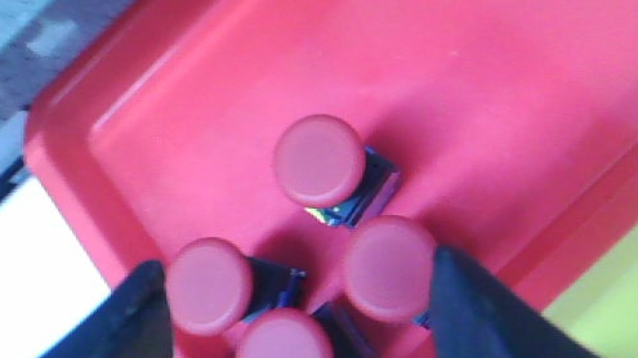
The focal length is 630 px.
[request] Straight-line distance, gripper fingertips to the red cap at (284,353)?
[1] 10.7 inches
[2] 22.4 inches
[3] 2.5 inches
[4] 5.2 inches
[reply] 4
